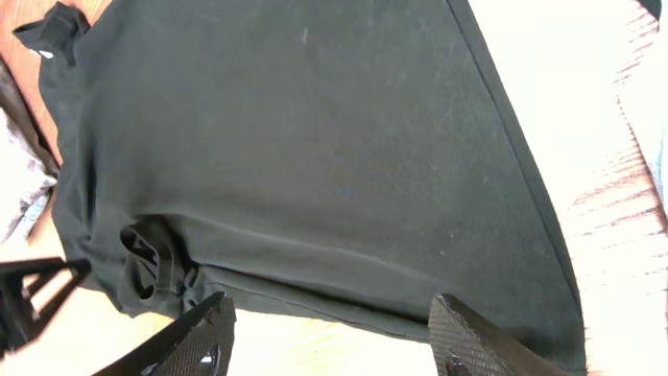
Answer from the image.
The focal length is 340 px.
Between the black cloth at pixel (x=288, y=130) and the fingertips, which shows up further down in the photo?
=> The fingertips are further down in the photo.
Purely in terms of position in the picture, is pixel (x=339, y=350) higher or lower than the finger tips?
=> In the picture, pixel (x=339, y=350) appears lower than the finger tips.
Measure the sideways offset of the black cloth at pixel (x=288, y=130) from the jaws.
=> The left/right gap between the gripper fingers and the black cloth at pixel (x=288, y=130) measures 37 millimetres to the left.
